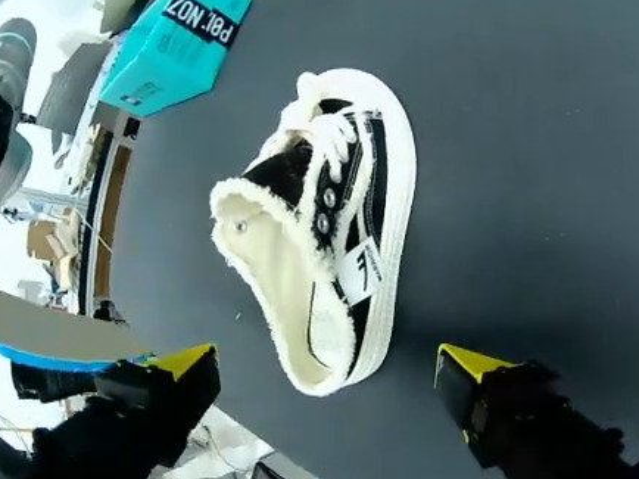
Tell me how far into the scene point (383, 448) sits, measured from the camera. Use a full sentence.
The estimated depth of point (383, 448) from the camera is 21.5 centimeters.
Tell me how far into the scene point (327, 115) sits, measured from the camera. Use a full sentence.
The estimated depth of point (327, 115) from the camera is 20.5 centimeters.
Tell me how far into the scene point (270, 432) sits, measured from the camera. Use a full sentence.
The estimated depth of point (270, 432) from the camera is 28.8 centimeters.
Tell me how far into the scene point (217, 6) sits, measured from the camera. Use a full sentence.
The estimated depth of point (217, 6) from the camera is 40.6 centimeters.
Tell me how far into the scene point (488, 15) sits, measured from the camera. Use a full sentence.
The estimated depth of point (488, 15) from the camera is 20.4 centimeters.
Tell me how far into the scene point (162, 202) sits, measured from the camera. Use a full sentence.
The estimated depth of point (162, 202) from the camera is 49.4 centimeters.
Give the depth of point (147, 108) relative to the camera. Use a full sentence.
The estimated depth of point (147, 108) from the camera is 57.9 centimeters.
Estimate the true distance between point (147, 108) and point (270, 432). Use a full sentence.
The segment joining point (147, 108) and point (270, 432) has a length of 67.3 centimeters.
